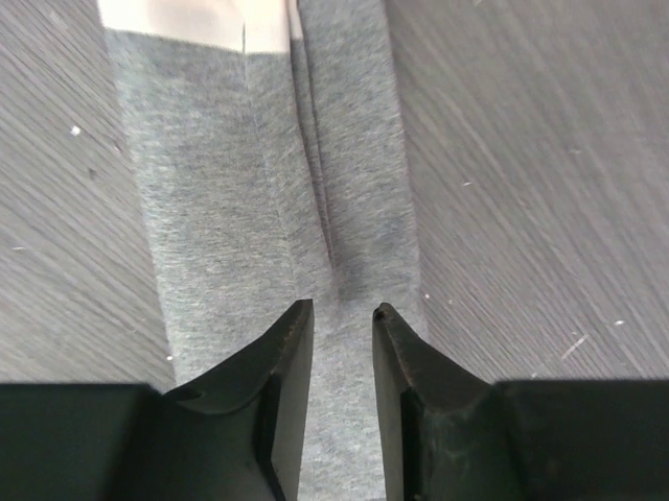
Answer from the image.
closer one (point (293, 262), point (247, 388)) = Point (247, 388)
point (104, 177) camera distance = 0.16 m
point (65, 254) range from camera = 0.17 m
point (225, 260) camera range = 0.17 m
viewer distance to point (369, 192) = 0.17 m
point (660, 199) z-depth = 0.20 m
